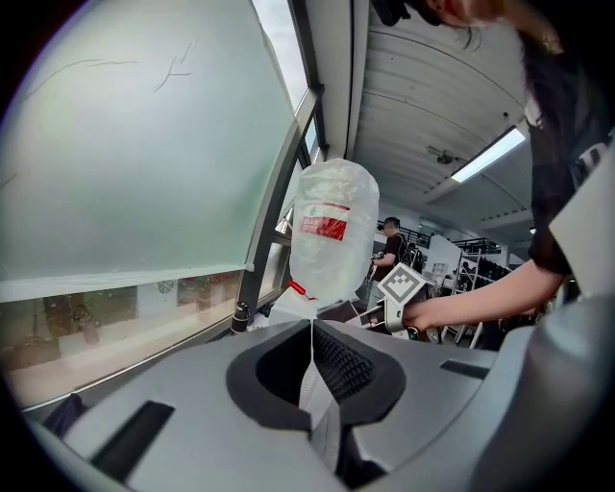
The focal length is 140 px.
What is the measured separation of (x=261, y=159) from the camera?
2.629 feet

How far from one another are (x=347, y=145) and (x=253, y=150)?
6.016 feet

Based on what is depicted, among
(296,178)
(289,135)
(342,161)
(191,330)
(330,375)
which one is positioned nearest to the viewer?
(330,375)

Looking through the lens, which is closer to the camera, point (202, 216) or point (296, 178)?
point (202, 216)

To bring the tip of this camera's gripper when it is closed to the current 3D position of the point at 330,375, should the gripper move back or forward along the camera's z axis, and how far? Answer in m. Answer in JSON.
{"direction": "back", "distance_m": 0.032}

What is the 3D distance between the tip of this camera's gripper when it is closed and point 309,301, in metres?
0.364

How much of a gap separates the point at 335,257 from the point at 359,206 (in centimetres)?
16.8

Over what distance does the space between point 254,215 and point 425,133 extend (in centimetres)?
232.6

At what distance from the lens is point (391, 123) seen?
140.9cm

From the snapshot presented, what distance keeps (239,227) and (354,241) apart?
679mm

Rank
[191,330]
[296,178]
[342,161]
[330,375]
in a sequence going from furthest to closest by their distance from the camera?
[296,178], [191,330], [342,161], [330,375]

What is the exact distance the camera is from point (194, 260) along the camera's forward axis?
548mm

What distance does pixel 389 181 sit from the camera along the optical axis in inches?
105.62

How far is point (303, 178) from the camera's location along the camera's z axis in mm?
470

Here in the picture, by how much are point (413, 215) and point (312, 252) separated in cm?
499.1

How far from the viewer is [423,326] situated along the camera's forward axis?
20.1cm

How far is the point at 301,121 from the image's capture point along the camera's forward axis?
3.153 feet

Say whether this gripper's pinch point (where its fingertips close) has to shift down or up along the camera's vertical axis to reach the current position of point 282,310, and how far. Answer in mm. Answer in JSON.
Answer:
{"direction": "down", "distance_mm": 124}

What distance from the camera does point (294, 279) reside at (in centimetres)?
46.2

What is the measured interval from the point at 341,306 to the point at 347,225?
0.219 m

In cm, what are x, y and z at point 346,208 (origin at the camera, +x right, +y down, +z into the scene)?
(10.5, -11.4, 40.2)

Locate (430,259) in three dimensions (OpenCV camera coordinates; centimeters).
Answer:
(366.2, 37.3, 368.8)

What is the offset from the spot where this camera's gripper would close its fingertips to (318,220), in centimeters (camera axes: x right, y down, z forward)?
(1.8, -13.3, 31.1)

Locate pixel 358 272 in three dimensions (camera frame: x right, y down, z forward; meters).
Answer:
(0.153, 0.077, 0.437)

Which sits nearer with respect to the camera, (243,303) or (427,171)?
(243,303)

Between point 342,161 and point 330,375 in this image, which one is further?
point 342,161

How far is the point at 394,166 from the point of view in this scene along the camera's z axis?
222.6 centimetres
